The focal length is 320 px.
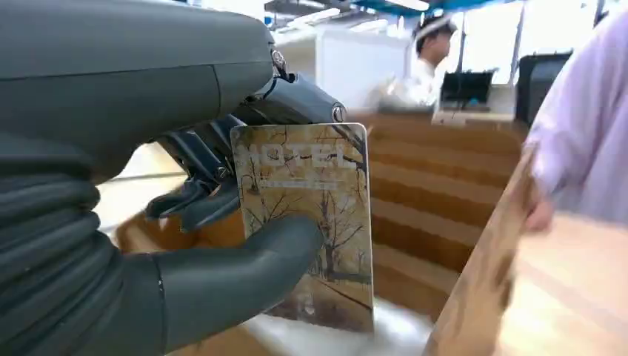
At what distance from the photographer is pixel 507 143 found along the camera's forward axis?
0.186 metres

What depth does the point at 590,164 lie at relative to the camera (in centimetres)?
53.8

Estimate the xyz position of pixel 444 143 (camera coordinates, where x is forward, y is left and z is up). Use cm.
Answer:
(21.1, -8.6, 2.4)

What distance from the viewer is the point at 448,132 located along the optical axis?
8.22 inches

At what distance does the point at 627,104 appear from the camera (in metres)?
0.488

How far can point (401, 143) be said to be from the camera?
23.2 cm

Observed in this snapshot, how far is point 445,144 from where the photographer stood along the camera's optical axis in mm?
210

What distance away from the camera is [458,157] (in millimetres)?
205

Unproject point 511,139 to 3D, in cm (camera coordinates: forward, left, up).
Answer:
(18.4, -11.4, 2.3)

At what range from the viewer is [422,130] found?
221 millimetres

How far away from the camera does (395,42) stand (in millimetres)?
570
